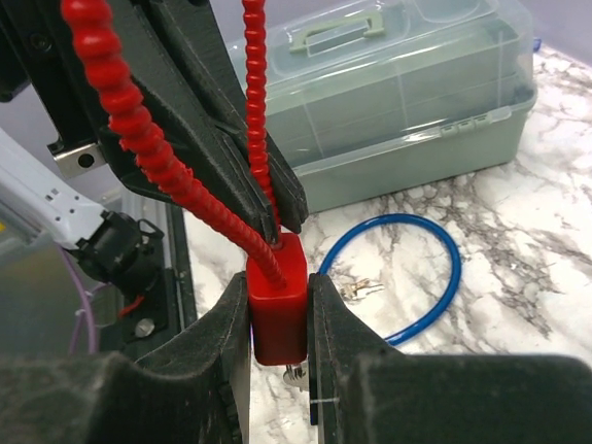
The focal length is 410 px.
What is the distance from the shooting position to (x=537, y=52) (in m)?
0.69

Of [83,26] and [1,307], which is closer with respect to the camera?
[83,26]

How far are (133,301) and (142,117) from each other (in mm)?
601

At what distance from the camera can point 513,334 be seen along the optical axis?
1.379 ft

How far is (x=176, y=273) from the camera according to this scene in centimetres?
64.2

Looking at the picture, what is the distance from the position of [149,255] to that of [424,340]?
1.417ft

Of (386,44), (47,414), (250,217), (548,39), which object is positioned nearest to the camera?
(47,414)

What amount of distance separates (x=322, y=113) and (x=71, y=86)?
1.170 ft

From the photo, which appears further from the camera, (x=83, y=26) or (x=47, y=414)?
(x=83, y=26)

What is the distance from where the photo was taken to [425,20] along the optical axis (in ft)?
1.50

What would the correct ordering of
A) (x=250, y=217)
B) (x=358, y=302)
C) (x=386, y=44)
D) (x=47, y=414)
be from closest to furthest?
(x=47, y=414) → (x=250, y=217) → (x=386, y=44) → (x=358, y=302)

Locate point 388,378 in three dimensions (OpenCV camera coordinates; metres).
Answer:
(0.008, 0.014, 0.036)

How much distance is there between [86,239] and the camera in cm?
51.8

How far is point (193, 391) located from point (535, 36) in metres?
0.88

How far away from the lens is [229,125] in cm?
12.4

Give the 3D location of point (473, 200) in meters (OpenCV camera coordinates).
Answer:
(0.242, -0.029, 0.544)

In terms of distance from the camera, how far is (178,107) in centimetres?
11.8

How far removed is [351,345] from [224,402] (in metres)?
0.03

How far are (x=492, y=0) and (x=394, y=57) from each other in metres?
0.14

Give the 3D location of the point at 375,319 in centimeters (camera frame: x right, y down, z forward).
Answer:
(9.6, 11.8, 48.3)

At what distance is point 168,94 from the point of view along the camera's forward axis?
0.12 metres

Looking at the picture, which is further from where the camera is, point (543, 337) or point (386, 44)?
point (386, 44)

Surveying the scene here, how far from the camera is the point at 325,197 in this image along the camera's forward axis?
58.5 centimetres
